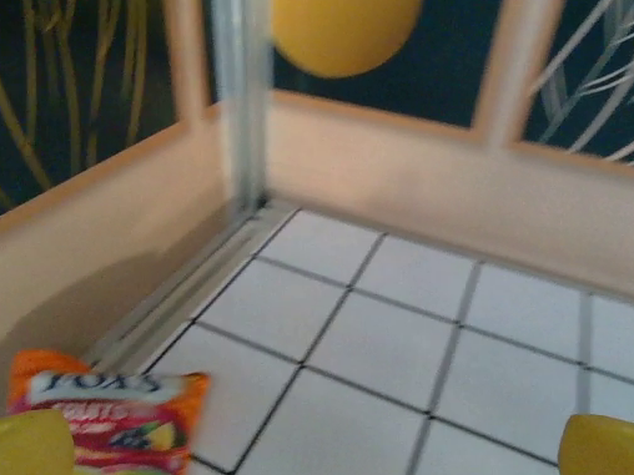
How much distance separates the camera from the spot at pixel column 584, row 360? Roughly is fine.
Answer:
15 inches.
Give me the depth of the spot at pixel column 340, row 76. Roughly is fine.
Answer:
20 inches.
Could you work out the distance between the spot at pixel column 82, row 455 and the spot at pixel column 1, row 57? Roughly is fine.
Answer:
9 inches.
